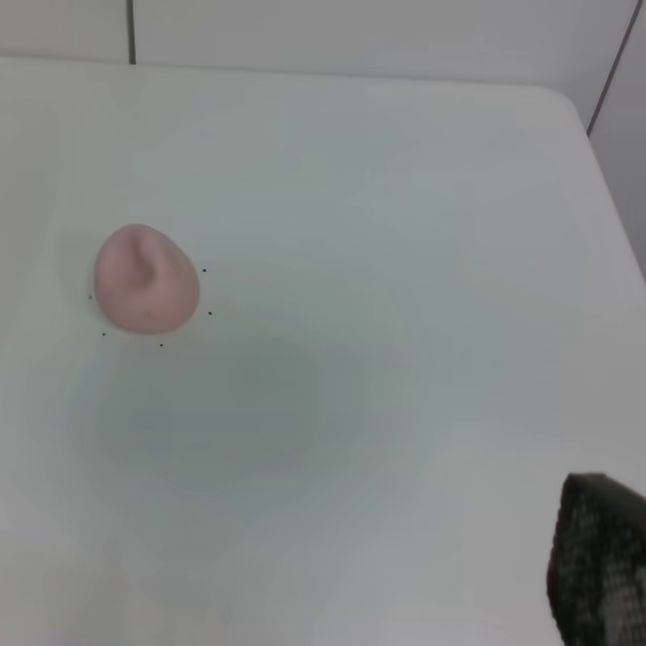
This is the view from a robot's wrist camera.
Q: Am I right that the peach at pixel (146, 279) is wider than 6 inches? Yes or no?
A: No.
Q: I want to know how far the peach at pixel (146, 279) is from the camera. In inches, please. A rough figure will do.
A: Its depth is about 19 inches.
